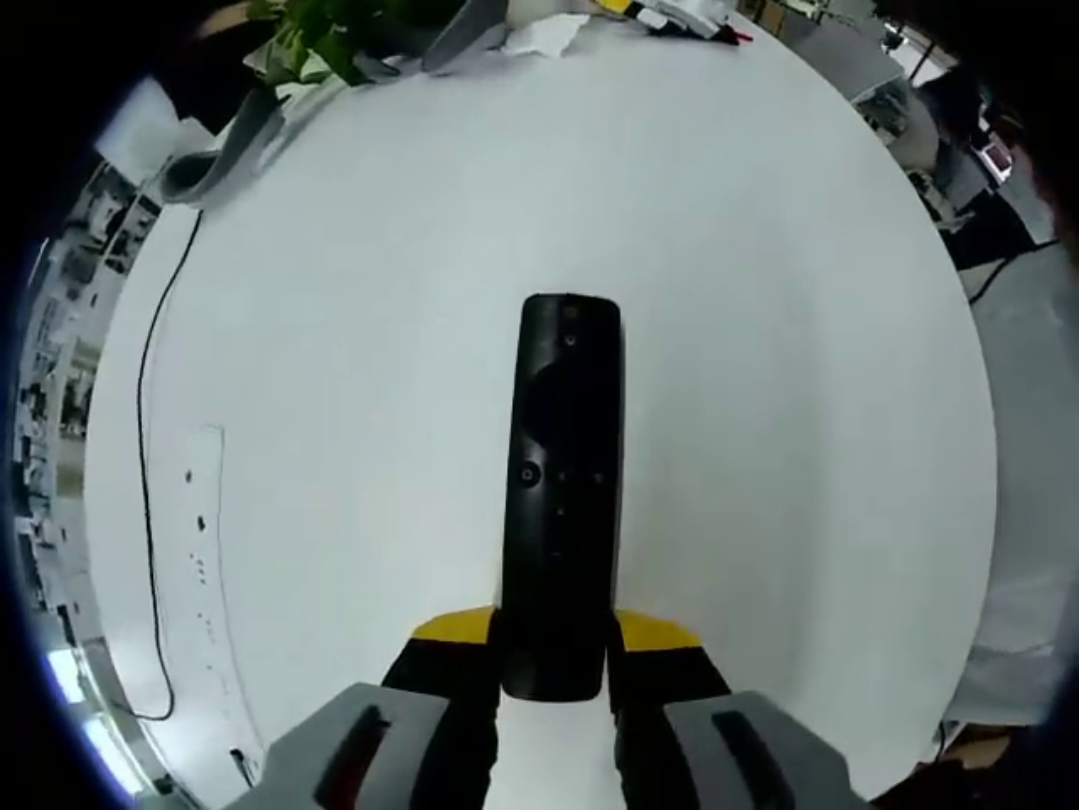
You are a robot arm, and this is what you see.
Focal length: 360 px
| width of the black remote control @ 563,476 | 3cm |
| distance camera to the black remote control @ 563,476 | 11cm |
